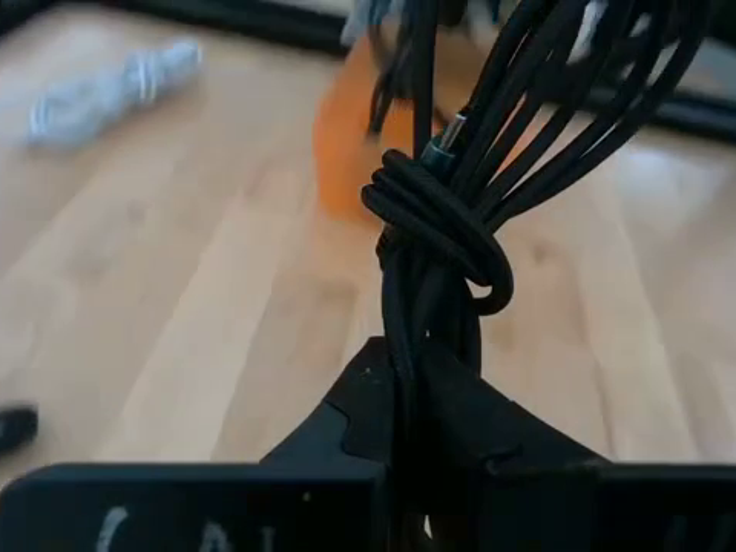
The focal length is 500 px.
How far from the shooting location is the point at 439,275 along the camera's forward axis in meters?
0.107

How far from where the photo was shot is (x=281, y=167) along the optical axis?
359 mm

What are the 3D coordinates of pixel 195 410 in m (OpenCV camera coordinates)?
(-0.080, 0.062, 0.227)

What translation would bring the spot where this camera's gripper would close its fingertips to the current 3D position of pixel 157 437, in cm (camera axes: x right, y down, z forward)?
(-10.0, 5.2, 10.6)

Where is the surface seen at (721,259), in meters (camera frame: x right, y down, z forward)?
(0.258, -0.012, 0.370)

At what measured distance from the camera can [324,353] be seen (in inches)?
10.24

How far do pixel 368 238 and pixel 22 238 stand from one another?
20.5 centimetres

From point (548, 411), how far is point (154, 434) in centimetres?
19.3

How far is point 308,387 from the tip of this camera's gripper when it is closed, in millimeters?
145

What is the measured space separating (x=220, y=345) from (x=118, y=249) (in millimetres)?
92

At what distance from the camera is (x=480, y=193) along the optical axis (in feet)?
0.362

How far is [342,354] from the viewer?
26.1 centimetres

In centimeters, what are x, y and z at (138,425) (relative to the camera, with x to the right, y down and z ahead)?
(-10.3, 6.7, 21.8)

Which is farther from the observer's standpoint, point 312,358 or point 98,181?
point 98,181

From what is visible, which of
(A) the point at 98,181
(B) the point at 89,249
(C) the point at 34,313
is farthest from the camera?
(A) the point at 98,181

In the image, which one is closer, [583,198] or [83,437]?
[83,437]

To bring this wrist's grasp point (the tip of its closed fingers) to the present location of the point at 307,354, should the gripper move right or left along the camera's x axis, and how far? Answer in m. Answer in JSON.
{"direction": "left", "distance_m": 0.038}

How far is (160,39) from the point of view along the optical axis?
0.458 m

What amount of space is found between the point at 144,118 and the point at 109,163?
2.32 inches

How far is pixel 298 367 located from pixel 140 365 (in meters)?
0.077

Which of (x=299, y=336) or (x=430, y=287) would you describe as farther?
(x=299, y=336)

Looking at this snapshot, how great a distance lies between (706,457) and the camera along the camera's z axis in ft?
0.841

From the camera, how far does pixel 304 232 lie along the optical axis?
1.041 ft

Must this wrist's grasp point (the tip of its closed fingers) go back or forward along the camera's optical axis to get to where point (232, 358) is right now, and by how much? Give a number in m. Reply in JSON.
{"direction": "forward", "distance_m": 0.139}

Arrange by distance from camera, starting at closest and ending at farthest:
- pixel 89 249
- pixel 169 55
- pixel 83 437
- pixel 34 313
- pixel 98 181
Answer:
pixel 83 437 < pixel 34 313 < pixel 89 249 < pixel 98 181 < pixel 169 55

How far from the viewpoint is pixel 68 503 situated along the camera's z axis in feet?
0.113

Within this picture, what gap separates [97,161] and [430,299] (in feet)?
1.021
